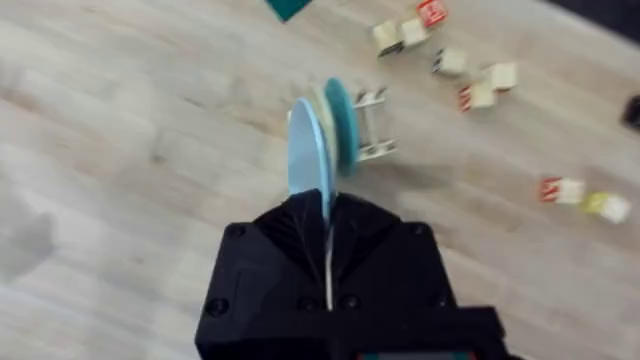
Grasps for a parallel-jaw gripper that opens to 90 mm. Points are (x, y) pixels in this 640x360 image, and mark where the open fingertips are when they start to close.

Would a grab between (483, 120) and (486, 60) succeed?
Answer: Yes

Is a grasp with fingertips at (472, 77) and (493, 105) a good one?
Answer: Yes

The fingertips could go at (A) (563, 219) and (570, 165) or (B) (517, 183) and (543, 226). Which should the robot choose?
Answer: A

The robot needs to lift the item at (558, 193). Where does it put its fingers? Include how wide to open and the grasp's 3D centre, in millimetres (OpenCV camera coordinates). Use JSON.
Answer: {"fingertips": [[538, 169], [568, 215]], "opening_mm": 76, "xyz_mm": [312, 24, 498]}

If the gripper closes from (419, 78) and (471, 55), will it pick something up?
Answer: Yes

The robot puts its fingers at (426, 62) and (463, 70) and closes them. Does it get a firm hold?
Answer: Yes

